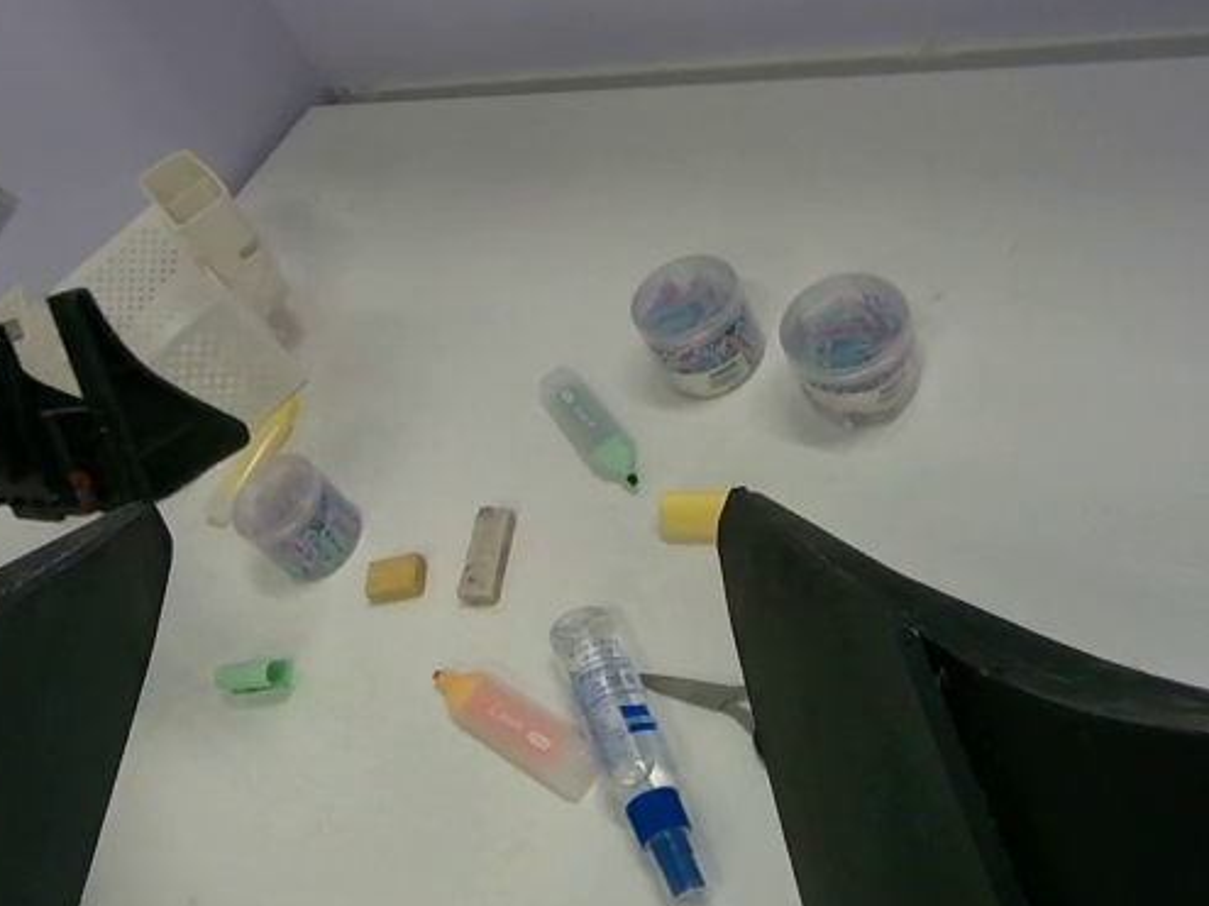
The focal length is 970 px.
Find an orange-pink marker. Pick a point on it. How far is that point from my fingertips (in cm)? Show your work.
Where the fingertips would meet: at (442, 516), depth ≈ 14.9 cm
Orange-pink marker: at (528, 736), depth ≈ 44.5 cm
Ahead = object depth - fingertip depth = 44.5 - 14.9 = 29.6 cm
Right of the fingertips ≈ 2.9 cm
Down from the fingertips ≈ 14.0 cm
Straight-line distance = √(ahead² + right² + down²) = √(29.6² + 2.9² + 14.0²) = 32.9 cm
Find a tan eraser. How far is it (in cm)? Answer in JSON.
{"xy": [399, 577], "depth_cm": 54.0}
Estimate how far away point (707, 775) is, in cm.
40.4
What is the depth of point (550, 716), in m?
0.452
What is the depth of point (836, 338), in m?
0.458
